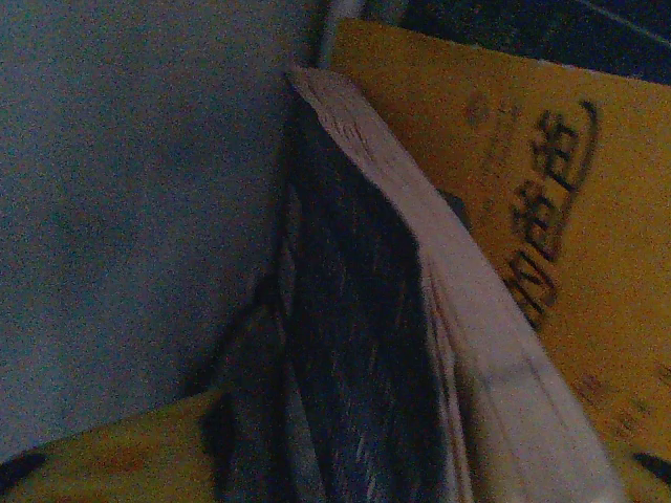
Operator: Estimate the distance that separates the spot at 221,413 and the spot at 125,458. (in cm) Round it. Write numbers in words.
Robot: Two centimetres
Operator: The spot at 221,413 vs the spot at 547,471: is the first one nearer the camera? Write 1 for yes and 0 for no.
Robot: 0
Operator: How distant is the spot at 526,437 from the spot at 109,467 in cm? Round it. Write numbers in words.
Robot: Six centimetres
